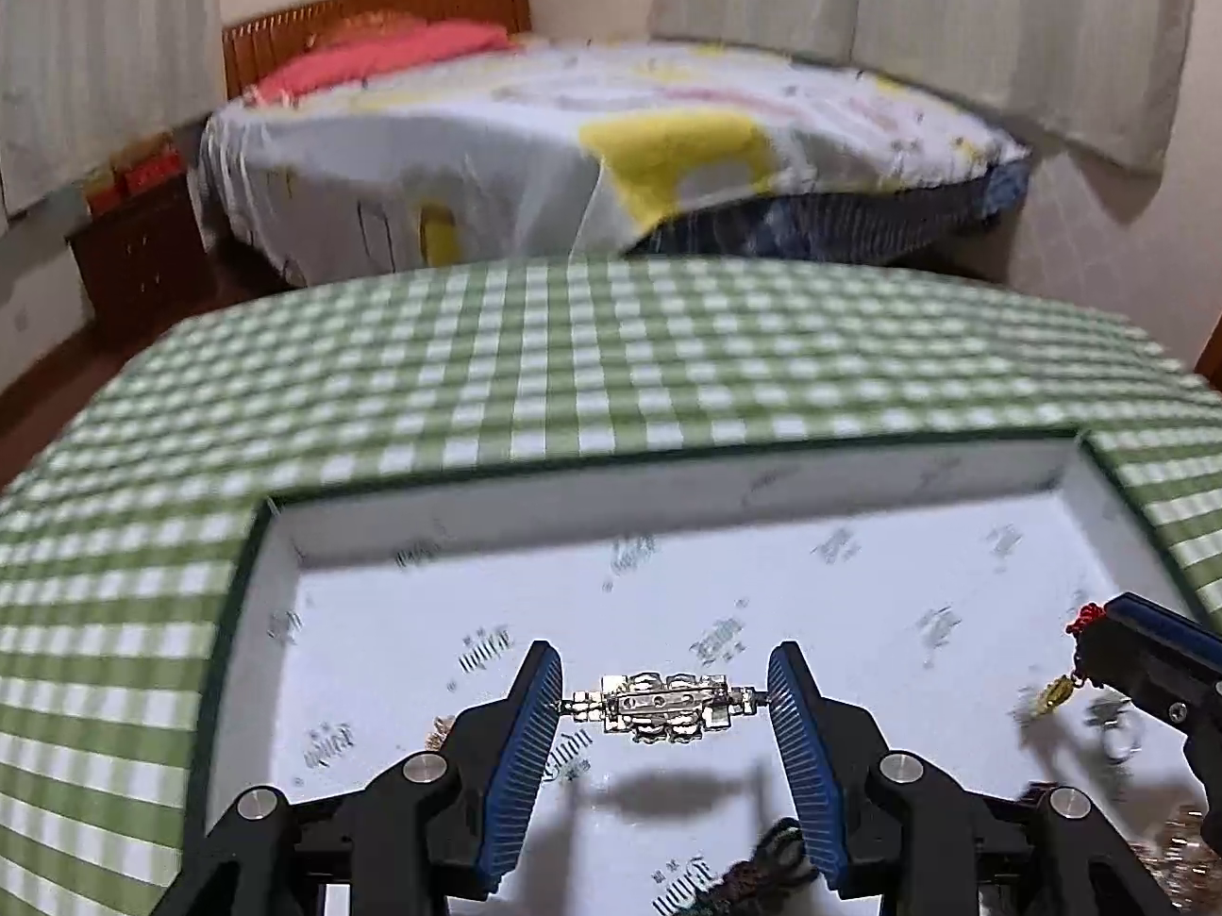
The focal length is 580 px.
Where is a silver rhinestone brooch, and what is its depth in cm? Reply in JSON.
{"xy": [662, 708], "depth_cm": 13.0}
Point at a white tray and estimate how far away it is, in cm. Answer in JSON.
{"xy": [280, 557], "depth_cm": 16.7}
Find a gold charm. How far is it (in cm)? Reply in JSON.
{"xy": [1051, 696], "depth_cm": 15.2}
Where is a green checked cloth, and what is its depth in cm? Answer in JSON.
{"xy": [573, 359], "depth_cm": 30.1}
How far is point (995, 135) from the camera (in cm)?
103.4
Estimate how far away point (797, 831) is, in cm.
13.1
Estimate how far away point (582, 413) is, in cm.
25.6
